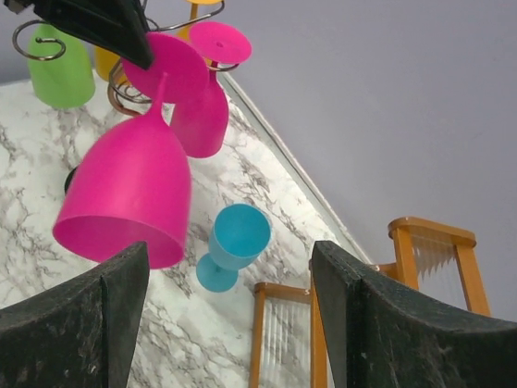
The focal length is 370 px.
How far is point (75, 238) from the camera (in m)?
0.239
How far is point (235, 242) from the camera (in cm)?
57.2
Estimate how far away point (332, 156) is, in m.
0.746
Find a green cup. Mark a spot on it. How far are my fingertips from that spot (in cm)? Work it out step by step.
Where the fingertips would meet: pixel (231, 246), depth ≈ 14.9 cm
Green cup: pixel (64, 84), depth ≈ 48.8 cm
Ahead = object depth − fingertip depth = 48.8 − 14.9 = 33.9 cm
Right of the fingertips ≈ -24.1 cm
Down from the fingertips ≈ -17.6 cm
Straight-line distance = √(ahead² + right² + down²) = √(33.9² + (-24.1)² + (-17.6)²) = 45.2 cm
